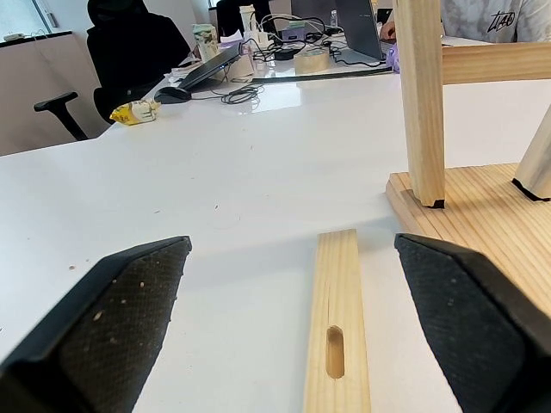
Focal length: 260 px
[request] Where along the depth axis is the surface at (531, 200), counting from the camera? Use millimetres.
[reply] Around 228 mm.
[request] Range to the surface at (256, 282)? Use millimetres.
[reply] Somewhere near 218 mm.
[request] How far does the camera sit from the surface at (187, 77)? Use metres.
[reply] Roughly 0.894 m from the viewpoint.
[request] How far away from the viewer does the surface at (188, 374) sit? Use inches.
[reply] I'd estimate 6.6 in.
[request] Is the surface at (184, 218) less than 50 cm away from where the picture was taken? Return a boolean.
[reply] true
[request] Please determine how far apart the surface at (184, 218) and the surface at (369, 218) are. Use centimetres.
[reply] Roughly 20.6 cm.
